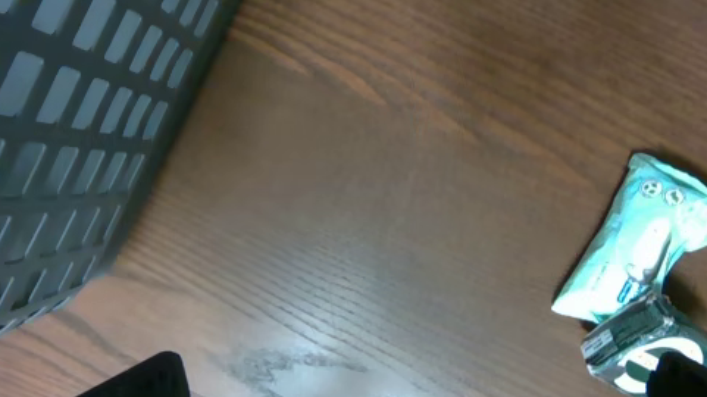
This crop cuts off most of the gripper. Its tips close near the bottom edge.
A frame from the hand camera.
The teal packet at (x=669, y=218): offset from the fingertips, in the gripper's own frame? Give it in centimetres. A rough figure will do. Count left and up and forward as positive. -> [-17, -7, 21]
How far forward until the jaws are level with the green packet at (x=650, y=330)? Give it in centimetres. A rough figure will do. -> 16
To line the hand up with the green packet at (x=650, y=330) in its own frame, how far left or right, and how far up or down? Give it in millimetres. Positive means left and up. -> [-146, -120]
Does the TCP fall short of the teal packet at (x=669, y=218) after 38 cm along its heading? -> No.
